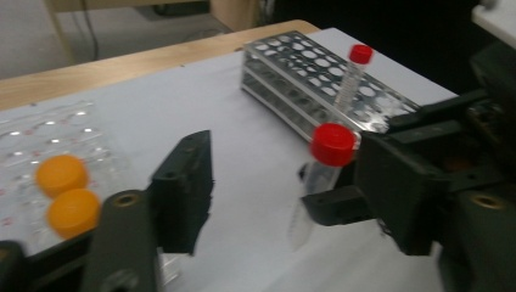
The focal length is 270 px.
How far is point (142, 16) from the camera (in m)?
2.04
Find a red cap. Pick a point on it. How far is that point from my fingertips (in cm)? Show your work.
Where the fingertips would meet: pixel (280, 163), depth ≈ 11.4 cm
Red cap: pixel (332, 144), depth ≈ 12.5 cm
Forward = object depth - fingertip depth = 12.5 - 11.4 = 1.1 cm
Right of the fingertips ≈ 2.6 cm
Down from the fingertips ≈ -0.8 cm
Distance = sqrt(forward^2 + right^2 + down^2) = sqrt(1.1^2 + 2.6^2 + (-0.8)^2) = 2.9 cm
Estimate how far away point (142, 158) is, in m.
0.29
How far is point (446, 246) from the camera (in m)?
0.07
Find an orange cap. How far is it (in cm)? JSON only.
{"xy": [61, 173], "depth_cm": 12.6}
